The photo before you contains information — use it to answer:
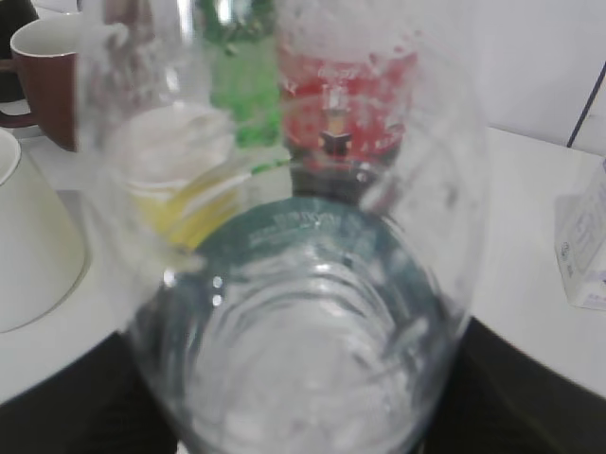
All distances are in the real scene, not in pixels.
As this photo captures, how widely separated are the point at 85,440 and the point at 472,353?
0.198 feet

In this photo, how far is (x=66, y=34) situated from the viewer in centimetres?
34.3

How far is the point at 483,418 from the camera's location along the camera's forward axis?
65 millimetres

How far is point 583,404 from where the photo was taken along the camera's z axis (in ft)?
0.214

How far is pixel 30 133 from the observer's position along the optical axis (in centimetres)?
37.9

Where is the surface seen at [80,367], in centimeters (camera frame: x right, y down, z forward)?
(-3.7, 2.6, 7.7)

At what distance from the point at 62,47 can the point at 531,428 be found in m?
0.380

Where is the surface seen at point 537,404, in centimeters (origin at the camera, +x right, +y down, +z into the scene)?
(3.2, 2.7, 6.5)

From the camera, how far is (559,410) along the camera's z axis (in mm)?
64

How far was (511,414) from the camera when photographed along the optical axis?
6.2 centimetres

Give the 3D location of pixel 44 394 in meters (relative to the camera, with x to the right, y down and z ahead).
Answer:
(-0.038, 0.027, 0.069)

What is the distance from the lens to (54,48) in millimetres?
342

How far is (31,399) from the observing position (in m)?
0.068

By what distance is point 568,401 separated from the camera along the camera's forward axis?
66 mm
